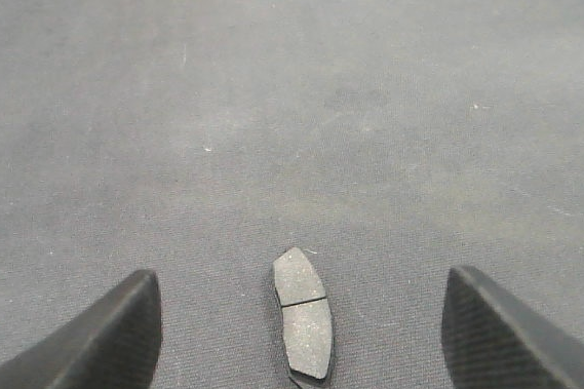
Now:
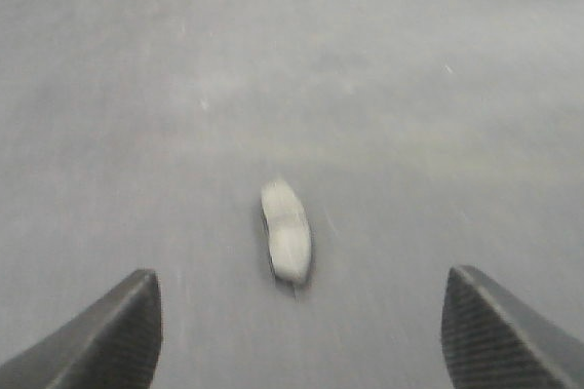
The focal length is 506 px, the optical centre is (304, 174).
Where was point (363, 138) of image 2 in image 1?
[386, 191]
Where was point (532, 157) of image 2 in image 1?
[577, 217]
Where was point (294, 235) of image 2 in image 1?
[311, 320]
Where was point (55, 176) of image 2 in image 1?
[41, 237]
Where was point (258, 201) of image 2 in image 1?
[269, 271]
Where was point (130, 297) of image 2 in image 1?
on the gripper
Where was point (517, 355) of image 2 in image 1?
on the gripper
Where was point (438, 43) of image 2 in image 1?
[463, 76]
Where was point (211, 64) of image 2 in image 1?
[216, 100]
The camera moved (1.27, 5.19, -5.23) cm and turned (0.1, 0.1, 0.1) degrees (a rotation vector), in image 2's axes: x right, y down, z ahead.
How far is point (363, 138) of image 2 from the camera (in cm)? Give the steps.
Same point in image 1: (386, 191)
Lens distortion: small
Corrected for the turn = (386, 191) rotated by (-0.1, -0.1, -0.1) degrees = (385, 192)
Parallax in y = 192 − 138 = 54 px
Pixels from centre = 192 − 174 = 18 px
Depth = (focal length × move down − pixels from centre × move ahead) / parallax = (506 × 5.19 − 18 × (-5.23)) / 54 = (2626.14 − (-94.14)) / 54 = 2720.28 / 54 = 50.4 cm
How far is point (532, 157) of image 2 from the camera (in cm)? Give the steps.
Same point in image 1: (577, 217)
Lens distortion: small
Corrected for the turn = (577, 217) rotated by (-0.1, -0.1, -0.1) degrees = (576, 217)
Parallax in y = 217 − 157 = 60 px
Pixels from centre = 217 − 174 = 43 px
Depth = (focal length × move down − pixels from centre × move ahead) / parallax = (506 × 5.19 − 43 × (-5.23)) / 60 = (2626.14 − (-224.89)) / 60 = 2851.03 / 60 = 47.5 cm
